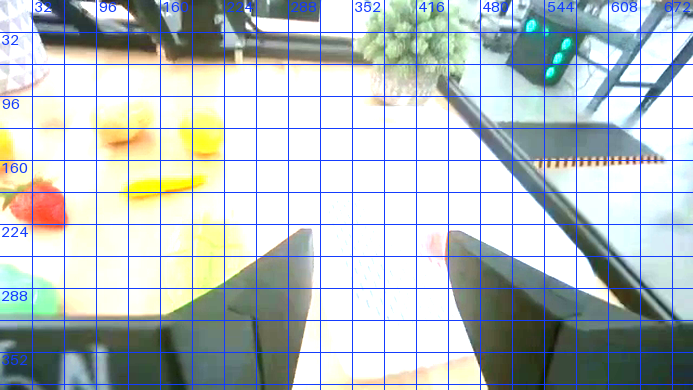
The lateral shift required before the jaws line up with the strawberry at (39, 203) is 233 mm left.
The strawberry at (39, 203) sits 254 mm from the camera.
